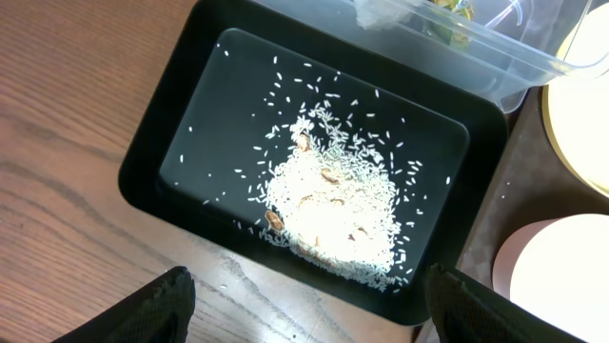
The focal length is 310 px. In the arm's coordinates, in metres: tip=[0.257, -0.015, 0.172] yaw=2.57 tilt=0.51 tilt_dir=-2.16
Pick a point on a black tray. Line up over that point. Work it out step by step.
Black tray: pixel (166, 187)
Going straight down, the gripper lands at: (302, 221)
Error right in the picture ≈ -0.125 m
Error up in the picture ≈ 0.029 m
Picture right, in the arm's axes = (cos(yaw), sin(yaw)) = (cos(2.57), sin(2.57)) = (-0.841, 0.541)
Picture up, in the arm's axes = (-sin(yaw), cos(yaw)) = (-0.541, -0.841)
Move = error right × picture right + error up × picture up = -0.125 × (-0.841, 0.541) + 0.029 × (-0.541, -0.841) = (0.089, -0.092) m
New position = tip + move = (0.257, -0.015) + (0.089, -0.092) = (0.346, -0.107) m
Distance to move = √(0.089² + (-0.092)²) = 0.128 m
Lined up before the move (within 0.02 m)? 0.128 ≥ 0.02, so no
